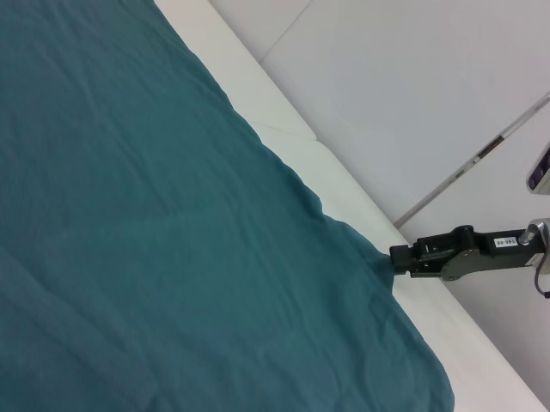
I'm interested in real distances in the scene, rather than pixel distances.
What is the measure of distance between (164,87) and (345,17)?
1.396 ft

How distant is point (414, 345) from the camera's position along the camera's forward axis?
19.61 inches

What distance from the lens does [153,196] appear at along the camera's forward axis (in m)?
0.379

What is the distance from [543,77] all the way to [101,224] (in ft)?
2.142

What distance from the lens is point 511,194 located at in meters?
0.751

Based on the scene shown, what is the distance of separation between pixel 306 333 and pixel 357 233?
0.246 m

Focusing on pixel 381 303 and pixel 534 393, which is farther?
pixel 534 393

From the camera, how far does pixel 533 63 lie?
72.7cm

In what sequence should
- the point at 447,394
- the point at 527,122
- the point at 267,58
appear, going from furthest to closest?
the point at 267,58 → the point at 527,122 → the point at 447,394

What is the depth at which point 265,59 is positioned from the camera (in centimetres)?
93.1

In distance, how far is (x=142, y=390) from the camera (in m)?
0.252

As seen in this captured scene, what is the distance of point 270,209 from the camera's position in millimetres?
507

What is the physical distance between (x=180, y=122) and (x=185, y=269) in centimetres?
20.3

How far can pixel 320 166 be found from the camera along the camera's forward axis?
75.7cm

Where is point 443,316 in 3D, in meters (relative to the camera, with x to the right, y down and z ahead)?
(0.222, 0.136, 0.671)

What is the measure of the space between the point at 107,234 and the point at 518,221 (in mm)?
624

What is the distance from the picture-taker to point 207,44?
2.565 ft

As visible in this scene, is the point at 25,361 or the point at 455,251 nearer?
the point at 25,361

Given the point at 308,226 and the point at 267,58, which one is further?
the point at 267,58

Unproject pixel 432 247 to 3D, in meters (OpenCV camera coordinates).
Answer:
(0.178, 0.042, 0.575)

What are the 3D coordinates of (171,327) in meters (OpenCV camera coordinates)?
(-0.055, 0.067, 0.297)

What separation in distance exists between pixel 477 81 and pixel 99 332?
67.7cm

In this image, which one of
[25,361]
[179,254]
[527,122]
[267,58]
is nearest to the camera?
[25,361]
